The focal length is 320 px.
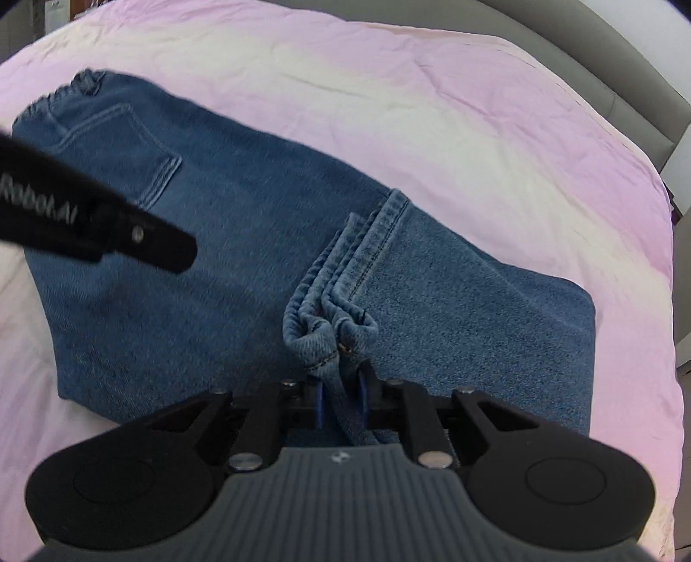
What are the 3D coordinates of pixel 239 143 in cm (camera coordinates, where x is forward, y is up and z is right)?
(27.6, 14.4, -10.5)

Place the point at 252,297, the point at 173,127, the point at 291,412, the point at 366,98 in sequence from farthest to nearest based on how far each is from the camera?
the point at 366,98 → the point at 173,127 → the point at 252,297 → the point at 291,412

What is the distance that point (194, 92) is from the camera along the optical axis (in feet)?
1.079

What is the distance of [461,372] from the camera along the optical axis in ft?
0.571

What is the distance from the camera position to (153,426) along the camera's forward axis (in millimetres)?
67

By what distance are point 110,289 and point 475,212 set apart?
0.345 meters

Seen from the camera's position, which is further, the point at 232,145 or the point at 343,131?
the point at 343,131

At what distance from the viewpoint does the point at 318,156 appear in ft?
0.928

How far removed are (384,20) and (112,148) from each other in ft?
3.105

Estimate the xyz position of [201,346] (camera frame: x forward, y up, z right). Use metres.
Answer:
(0.167, -0.030, -0.083)

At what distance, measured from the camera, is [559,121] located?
20.91 inches

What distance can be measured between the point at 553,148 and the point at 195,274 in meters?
0.655

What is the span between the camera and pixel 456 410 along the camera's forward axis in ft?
0.280

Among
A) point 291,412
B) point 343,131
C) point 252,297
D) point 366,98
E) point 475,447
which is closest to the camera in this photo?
point 475,447

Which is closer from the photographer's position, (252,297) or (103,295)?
(103,295)

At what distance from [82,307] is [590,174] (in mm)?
788

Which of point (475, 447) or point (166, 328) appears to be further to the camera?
point (166, 328)

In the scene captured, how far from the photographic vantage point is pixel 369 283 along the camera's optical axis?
7.87 inches

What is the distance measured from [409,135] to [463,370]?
326 millimetres

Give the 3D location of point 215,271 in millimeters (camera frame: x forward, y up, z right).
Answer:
(203, 14, -88)

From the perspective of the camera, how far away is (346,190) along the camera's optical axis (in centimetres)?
27.0

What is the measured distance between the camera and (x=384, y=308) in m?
0.194

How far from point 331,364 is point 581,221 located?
0.506 metres
